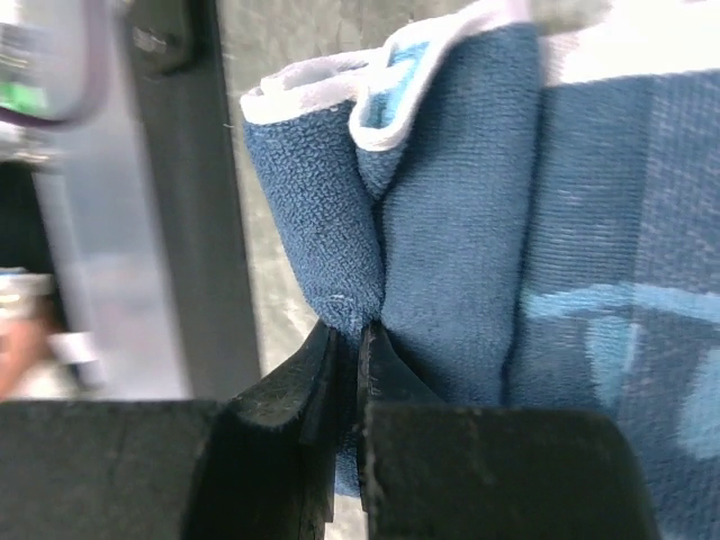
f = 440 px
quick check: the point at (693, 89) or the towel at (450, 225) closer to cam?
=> The point at (693, 89).
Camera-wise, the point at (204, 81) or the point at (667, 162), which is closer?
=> The point at (667, 162).
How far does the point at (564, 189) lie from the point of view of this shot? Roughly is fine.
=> 100 mm.
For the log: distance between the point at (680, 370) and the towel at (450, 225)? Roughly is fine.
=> 58 mm.
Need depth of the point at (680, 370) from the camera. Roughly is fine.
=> 92 mm.
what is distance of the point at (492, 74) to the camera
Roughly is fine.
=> 98 mm.
